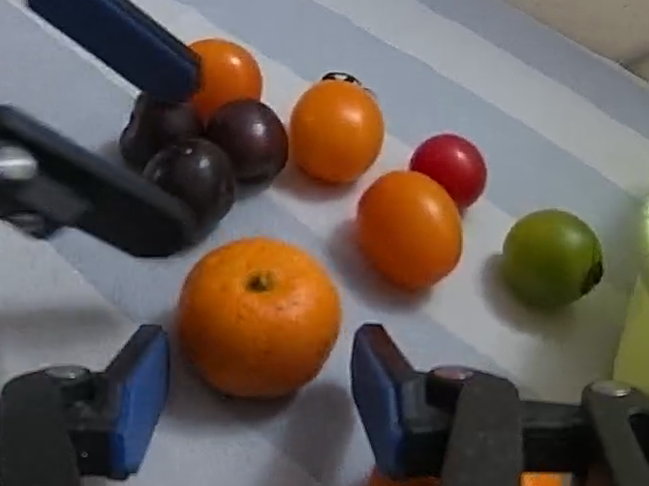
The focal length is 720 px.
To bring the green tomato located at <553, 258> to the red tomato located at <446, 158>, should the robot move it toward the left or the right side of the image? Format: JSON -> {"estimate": "left"}
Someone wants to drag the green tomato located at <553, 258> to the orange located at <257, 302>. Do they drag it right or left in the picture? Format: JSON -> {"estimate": "left"}
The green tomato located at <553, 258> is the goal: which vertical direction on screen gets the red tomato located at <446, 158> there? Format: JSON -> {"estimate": "down"}
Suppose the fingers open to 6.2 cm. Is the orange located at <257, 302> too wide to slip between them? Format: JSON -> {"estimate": false}
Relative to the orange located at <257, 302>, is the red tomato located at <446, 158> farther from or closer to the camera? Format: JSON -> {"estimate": "farther"}
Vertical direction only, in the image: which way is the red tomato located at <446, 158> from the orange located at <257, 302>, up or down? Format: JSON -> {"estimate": "up"}
